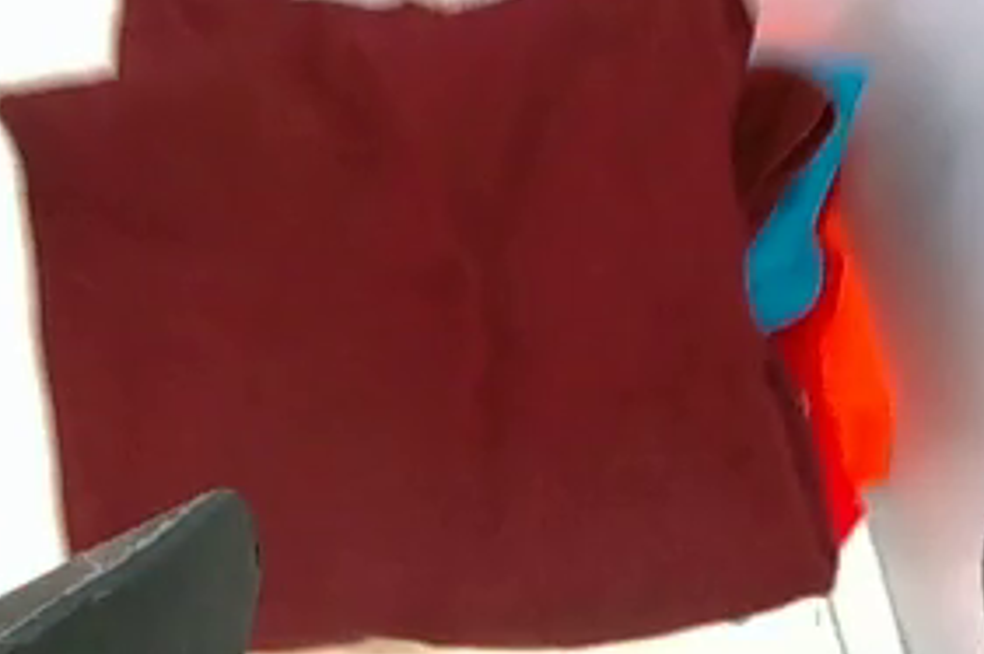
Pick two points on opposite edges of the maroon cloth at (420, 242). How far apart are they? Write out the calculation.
Real size ≈ 18.9 cm
Edge pixels: (407, 4), (443, 643)
Apparent size = √((443 − 407)² + (643 − 4)²) = 640 px
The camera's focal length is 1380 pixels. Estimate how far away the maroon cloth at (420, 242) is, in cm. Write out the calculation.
Distance = focal length × real size ÷ apparent size = 1380 × 18.9 ÷ 640 = 40.8 cm
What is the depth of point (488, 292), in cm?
39.0
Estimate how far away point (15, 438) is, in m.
0.496
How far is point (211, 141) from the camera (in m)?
0.402
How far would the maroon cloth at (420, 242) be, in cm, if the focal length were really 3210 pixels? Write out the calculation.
Distance = focal length × real size ÷ apparent size = 3210 × 18.9 ÷ 640 = 94.8 cm
